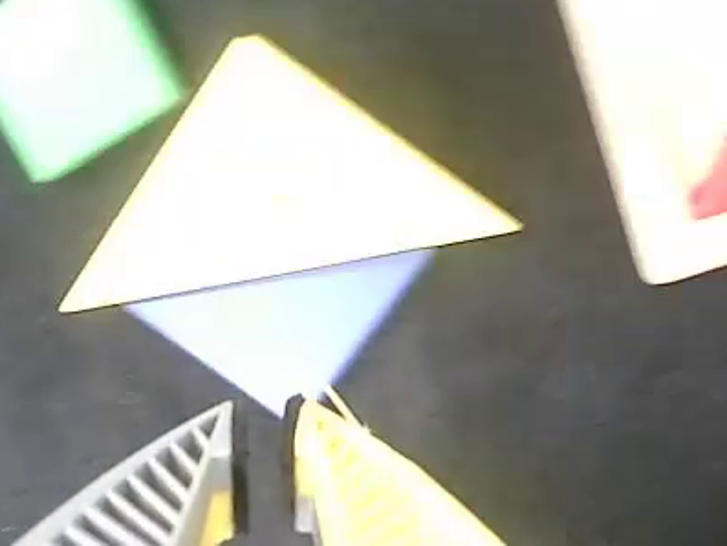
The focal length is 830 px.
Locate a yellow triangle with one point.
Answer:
(275, 184)

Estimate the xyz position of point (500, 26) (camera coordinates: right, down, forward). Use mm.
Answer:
(28, -50, 177)

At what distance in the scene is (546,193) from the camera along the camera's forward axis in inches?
7.18

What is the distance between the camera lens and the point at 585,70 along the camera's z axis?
0.176 m

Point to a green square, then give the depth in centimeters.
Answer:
(66,59), 17.0 centimeters

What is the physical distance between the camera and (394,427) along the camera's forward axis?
0.192 metres

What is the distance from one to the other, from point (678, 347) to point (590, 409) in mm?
23

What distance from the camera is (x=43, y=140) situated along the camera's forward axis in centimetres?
17.2

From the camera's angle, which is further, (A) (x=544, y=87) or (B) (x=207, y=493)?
(A) (x=544, y=87)

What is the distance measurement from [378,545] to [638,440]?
0.112 meters

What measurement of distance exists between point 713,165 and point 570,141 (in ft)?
0.090

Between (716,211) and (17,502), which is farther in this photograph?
(17,502)

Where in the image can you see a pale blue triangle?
(282, 327)

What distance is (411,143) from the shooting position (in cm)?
18.1

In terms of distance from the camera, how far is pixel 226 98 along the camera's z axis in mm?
168

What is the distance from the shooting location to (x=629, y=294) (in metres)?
0.186

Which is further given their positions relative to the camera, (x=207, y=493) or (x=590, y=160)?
(x=590, y=160)

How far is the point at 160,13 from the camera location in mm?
177

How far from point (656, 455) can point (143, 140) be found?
134 millimetres

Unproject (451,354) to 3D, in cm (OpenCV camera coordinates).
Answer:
(2.0, 1.8, 18.9)
